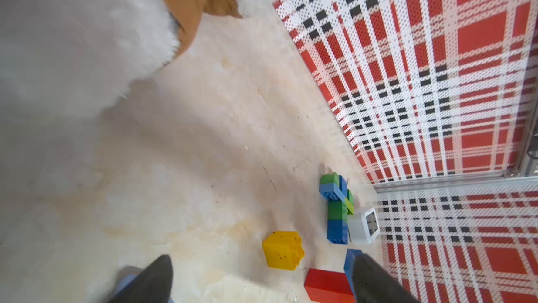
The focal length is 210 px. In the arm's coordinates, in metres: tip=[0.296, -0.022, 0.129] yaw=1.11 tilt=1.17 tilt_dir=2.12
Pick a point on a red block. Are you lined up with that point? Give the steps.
Red block: pixel (326, 285)
Spot straight below the gripper: (147, 258)
Error right in the image: about 0.260 m
Error up in the image: about -0.042 m
Image right, in the arm's axes = (cos(yaw), sin(yaw)) = (cos(1.11), sin(1.11)) = (0.445, 0.896)
Image up, in the arm's axes = (-sin(yaw), cos(yaw)) = (-0.896, 0.445)
Move = error right * image right + error up * image up = 0.260 * (0.445, 0.896) + (-0.042) * (-0.896, 0.445) = (0.153, 0.214) m
New position = tip + move = (0.296, -0.022) + (0.153, 0.214) = (0.449, 0.192) m
Length of the move = sqrt(0.153^2 + 0.214^2) = 0.263 m
Lined up (within 0.02 m)? 0.263 >= 0.02, so no
